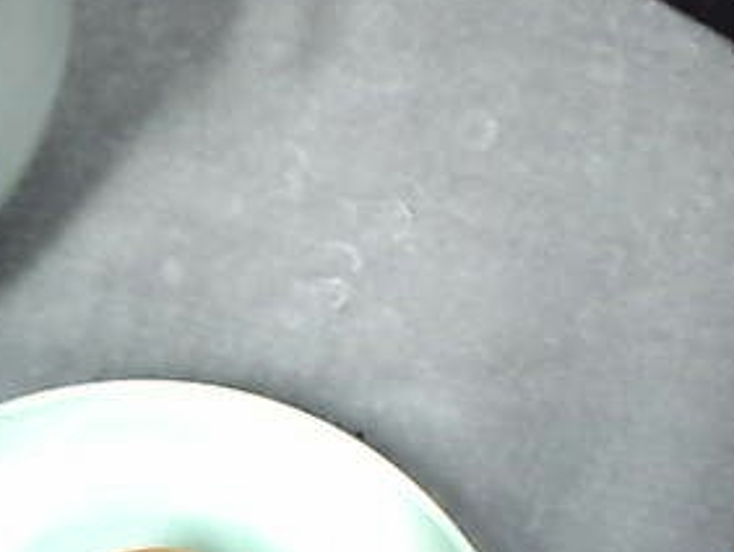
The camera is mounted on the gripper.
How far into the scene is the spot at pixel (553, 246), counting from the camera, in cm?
35.0 cm.
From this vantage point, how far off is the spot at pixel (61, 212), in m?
0.355 m.
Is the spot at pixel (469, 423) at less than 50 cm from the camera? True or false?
True.
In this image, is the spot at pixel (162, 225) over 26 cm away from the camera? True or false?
True.
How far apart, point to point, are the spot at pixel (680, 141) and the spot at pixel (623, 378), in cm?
8.4 cm.
